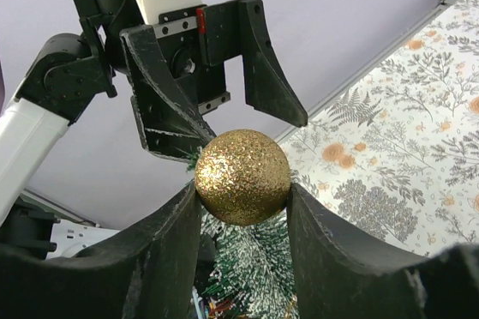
fingertip distance (the gold glitter bauble) = 3.5 centimeters.
